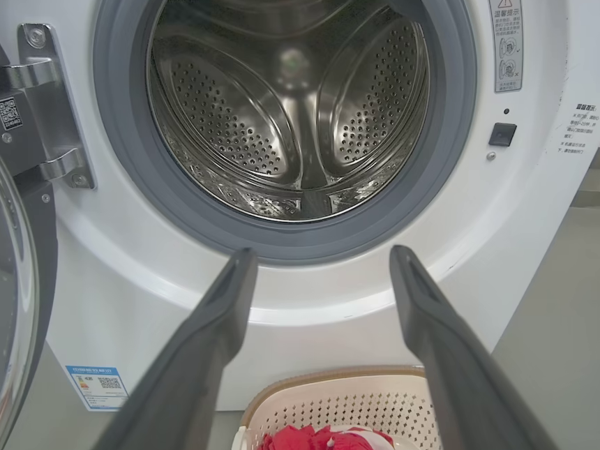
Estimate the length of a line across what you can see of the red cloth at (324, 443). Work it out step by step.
Physical span ≈ 13.3 cm
Edges: (263, 443), (368, 443)
Span in the image = 368 - 263 = 105 px
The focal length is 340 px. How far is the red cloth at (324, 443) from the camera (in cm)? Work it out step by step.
Depth = focal length * physical span / span in the image = 340 * 13.3 / 105 = 43.1 cm
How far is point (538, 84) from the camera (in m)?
0.307
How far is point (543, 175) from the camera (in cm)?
33.8
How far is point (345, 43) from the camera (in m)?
0.543
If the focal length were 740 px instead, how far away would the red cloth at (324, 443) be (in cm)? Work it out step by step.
Depth = focal length * physical span / span in the image = 740 * 13.3 / 105 = 93.7 cm
